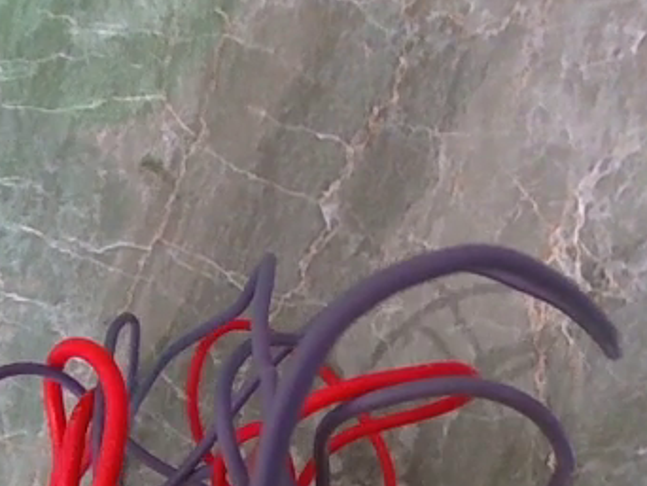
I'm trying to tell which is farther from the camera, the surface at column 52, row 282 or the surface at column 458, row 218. surface at column 52, row 282
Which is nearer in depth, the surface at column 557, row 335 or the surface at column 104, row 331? surface at column 557, row 335
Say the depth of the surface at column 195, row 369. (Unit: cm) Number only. 14
